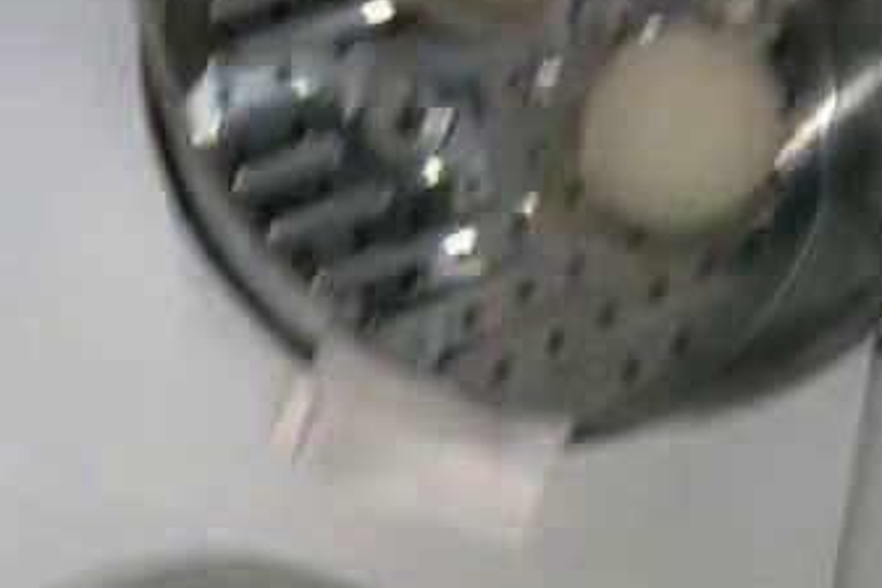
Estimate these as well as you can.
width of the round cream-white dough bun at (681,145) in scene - 7.3 cm
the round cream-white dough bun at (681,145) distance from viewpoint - 30.9 cm
